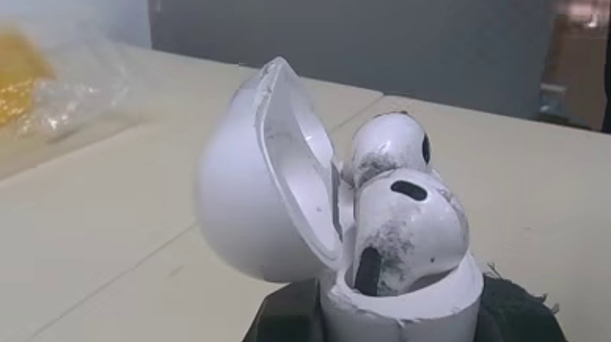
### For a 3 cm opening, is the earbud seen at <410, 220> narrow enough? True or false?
true

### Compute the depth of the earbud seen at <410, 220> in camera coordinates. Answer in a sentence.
Looking through the camera, the earbud seen at <410, 220> is about 7.3 cm away.

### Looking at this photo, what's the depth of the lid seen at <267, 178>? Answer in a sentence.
Looking through the camera, the lid seen at <267, 178> is about 7.6 cm away.

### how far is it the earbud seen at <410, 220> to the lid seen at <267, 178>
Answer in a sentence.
Taking depth into account, the earbud seen at <410, 220> and the lid seen at <267, 178> are 1.8 cm apart.

